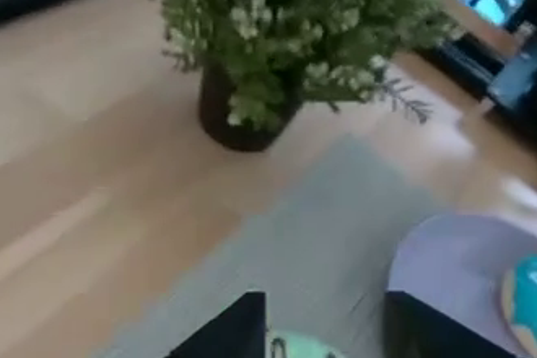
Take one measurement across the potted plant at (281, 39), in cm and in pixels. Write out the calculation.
Physical size ≈ 15.1 cm
Edges: (166, 39), (443, 39)
Apparent size = 443 - 166 = 277 px
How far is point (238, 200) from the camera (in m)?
0.361
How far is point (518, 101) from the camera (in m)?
0.525
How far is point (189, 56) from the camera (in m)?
0.265
